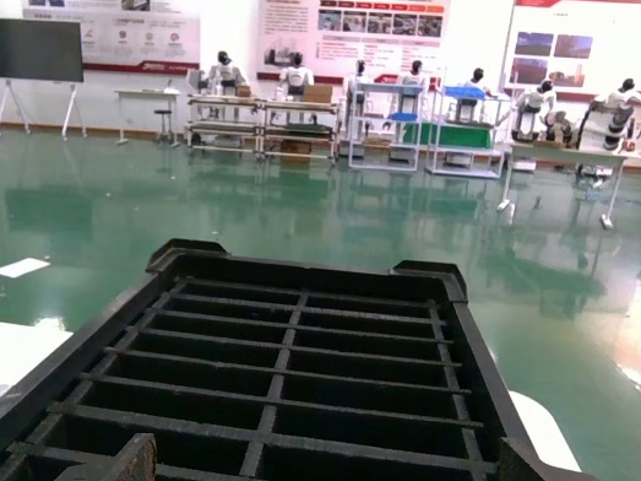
- From the camera, how far is the container near (294, 376)?
- roughly 0.38 m
- From where the camera stands, is the spot at (414, 46) or the spot at (603, 409) closer?
- the spot at (603, 409)
- Camera distance of the spot at (44, 222)?
- roughly 3.41 m
- distance from camera to the spot at (82, 425)?
- roughly 0.32 m
- distance from camera to the spot at (467, 44)?
- roughly 6.21 m
- Distance between the spot at (44, 222) and the container near (294, 376) please
- roughly 3.64 m
- the depth at the spot at (543, 9)?
- roughly 6.03 m
